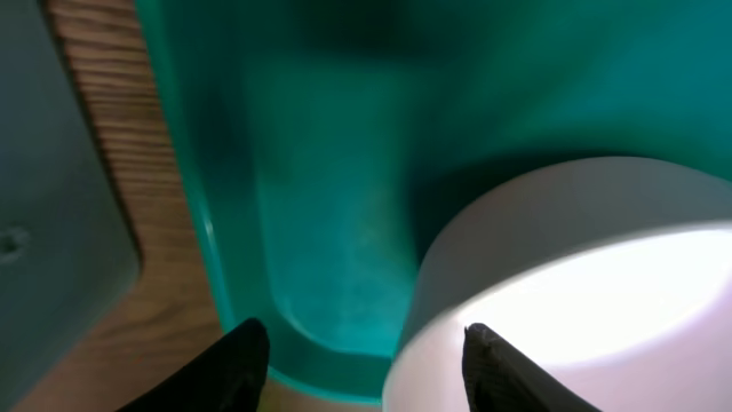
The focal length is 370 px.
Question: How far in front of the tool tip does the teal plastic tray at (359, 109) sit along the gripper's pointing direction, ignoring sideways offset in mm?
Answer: 38 millimeters

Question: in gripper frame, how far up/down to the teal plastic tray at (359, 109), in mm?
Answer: up: 50 millimeters

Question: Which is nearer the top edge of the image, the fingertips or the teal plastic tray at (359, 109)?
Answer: the teal plastic tray at (359, 109)

